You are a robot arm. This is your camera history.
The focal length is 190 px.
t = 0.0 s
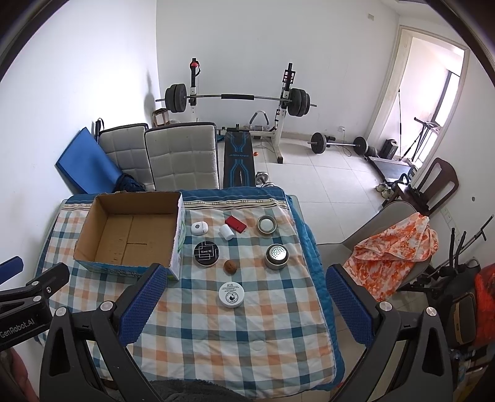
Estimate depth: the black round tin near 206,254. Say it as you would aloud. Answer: Five hundred thirty-four millimetres
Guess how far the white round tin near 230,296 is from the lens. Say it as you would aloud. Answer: Four hundred fifty-two millimetres
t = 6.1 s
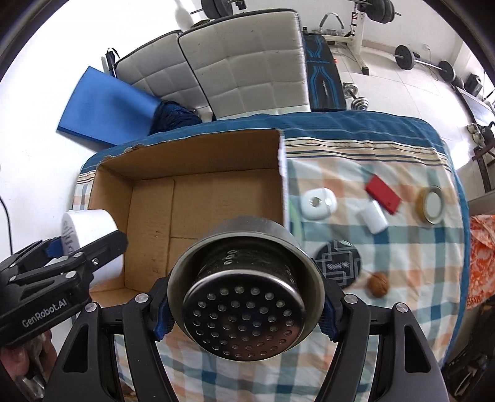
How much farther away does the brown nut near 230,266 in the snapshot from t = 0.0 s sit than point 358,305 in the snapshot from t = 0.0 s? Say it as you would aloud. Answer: Four hundred forty-six millimetres
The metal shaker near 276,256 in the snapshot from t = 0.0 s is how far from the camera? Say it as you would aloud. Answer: Five hundred seventeen millimetres
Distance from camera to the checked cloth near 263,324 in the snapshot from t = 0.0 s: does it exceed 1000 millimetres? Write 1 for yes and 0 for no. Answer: 0
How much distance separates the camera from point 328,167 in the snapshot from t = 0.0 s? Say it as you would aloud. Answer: Two thousand one hundred thirty-three millimetres
